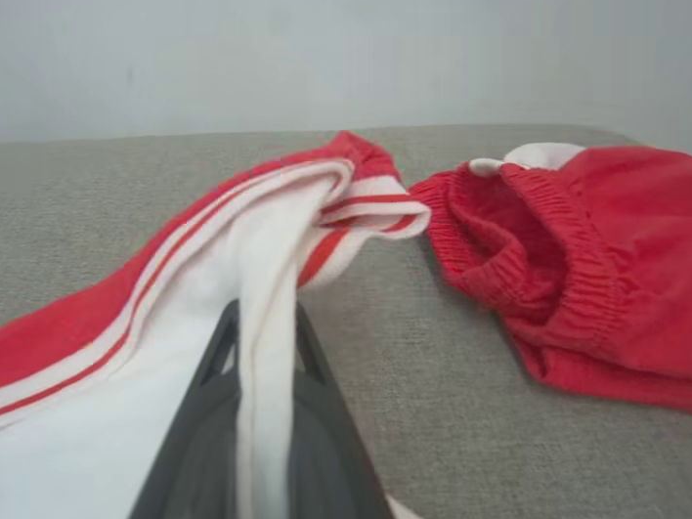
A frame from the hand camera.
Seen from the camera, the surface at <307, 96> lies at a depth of 50.0 centimetres.
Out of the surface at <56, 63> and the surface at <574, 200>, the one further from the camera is the surface at <56, 63>.
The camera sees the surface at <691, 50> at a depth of 51.3 centimetres.
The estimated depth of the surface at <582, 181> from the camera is 21.0 centimetres.
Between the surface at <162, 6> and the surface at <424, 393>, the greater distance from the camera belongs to the surface at <162, 6>.
